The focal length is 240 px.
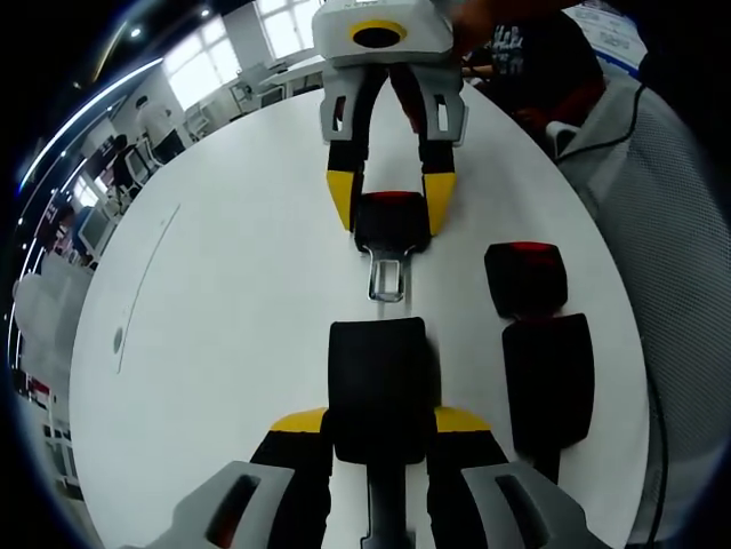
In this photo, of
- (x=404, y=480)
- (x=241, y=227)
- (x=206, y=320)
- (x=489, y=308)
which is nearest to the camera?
(x=404, y=480)

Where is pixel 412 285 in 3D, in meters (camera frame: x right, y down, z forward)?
(0.025, -0.003, 0.165)

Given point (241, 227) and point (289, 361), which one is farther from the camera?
point (241, 227)

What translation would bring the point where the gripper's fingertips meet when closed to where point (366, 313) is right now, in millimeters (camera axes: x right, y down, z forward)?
(-10, -43, 44)

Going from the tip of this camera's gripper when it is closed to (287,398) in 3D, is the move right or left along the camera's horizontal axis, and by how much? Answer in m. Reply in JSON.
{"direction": "left", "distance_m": 0.062}

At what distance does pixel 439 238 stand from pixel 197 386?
9.19 inches

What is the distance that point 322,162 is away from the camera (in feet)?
0.83

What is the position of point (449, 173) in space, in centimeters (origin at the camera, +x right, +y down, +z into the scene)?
(4.9, -7.8, 14.3)

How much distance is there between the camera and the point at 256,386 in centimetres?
14.6

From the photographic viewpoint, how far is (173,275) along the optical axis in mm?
215

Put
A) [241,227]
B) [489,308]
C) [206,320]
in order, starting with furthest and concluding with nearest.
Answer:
[241,227]
[206,320]
[489,308]

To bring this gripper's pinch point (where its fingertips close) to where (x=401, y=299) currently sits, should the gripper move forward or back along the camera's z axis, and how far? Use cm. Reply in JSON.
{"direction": "forward", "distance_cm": 4.0}

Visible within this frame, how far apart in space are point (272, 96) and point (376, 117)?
6.128 feet

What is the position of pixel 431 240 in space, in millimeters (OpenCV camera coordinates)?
(42, -38, 179)

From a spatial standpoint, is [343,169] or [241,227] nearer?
[343,169]

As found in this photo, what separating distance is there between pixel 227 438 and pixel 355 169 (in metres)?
0.22

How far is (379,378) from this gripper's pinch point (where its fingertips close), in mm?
18

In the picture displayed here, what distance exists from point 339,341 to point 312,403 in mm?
53

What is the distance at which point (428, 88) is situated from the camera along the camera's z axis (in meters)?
0.12

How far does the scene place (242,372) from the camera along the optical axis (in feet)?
0.50

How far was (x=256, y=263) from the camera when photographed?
19.6 cm

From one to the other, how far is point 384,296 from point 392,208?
0.06 m

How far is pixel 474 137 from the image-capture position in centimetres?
24.6

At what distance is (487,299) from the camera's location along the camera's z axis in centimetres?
15.2

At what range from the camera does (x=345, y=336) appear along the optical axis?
4.73 inches

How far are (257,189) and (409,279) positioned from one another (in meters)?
0.22

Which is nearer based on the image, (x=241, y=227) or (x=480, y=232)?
(x=480, y=232)
